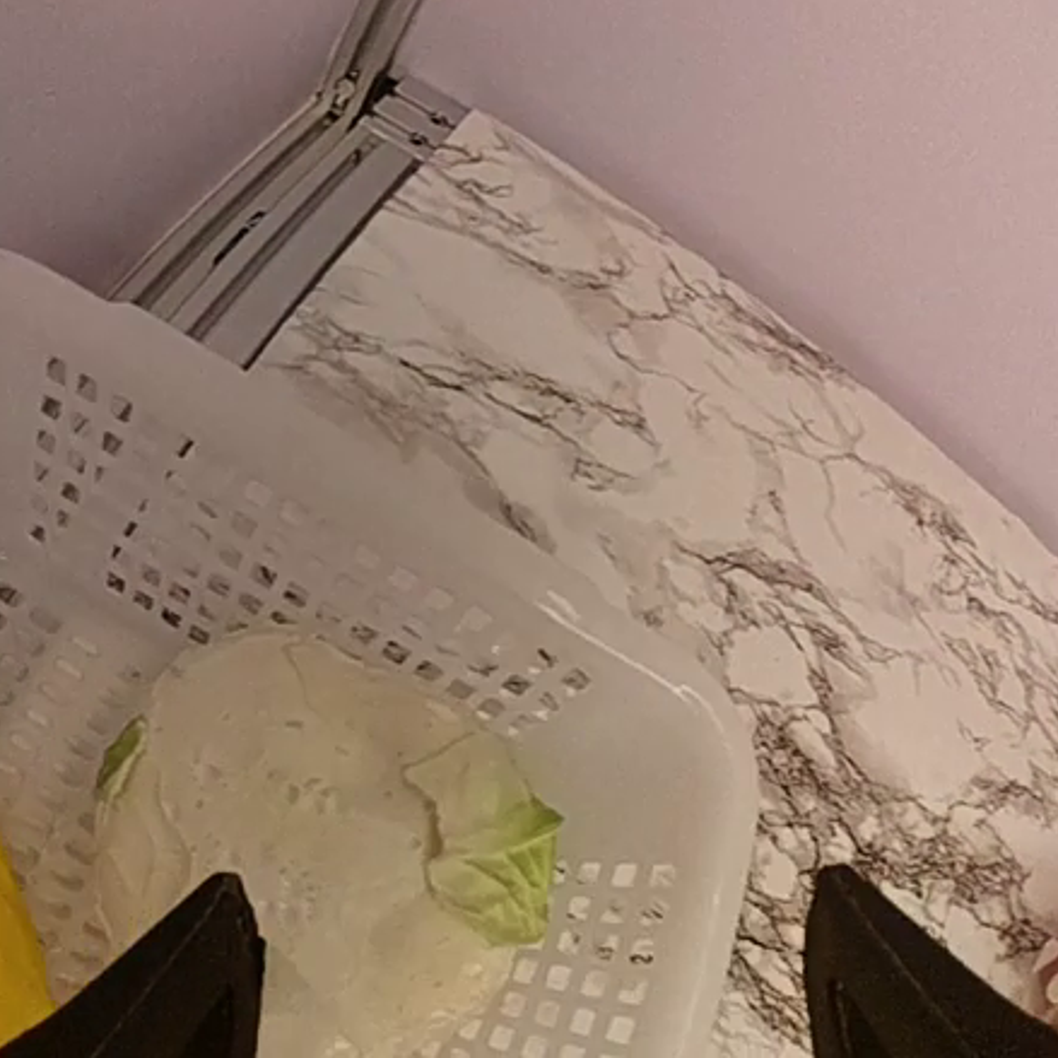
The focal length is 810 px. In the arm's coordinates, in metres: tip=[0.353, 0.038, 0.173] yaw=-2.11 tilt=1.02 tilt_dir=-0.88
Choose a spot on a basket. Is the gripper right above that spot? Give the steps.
Basket: pixel (13, 492)
Going straight down, the gripper lands at: (346, 910)
Offset right in the picture ≈ -0.101 m
Offset up in the picture ≈ 0.108 m
Picture right, in the arm's axes = (cos(yaw), sin(yaw)) = (cos(-2.11), sin(-2.11)) = (-0.513, -0.858)
Picture up, in the arm's axes = (-sin(yaw), cos(yaw)) = (0.858, -0.513)
Move = offset right × picture right + offset up × picture up = -0.101 × (-0.513, -0.858) + 0.108 × (0.858, -0.513) = (0.144, 0.031) m
New position = tip + move = (0.353, 0.038) + (0.144, 0.031) = (0.497, 0.069) m
Distance to move = √(0.144² + 0.031²) = 0.147 m
Lined up (within 0.02 m)? 0.147 ≥ 0.02, so no
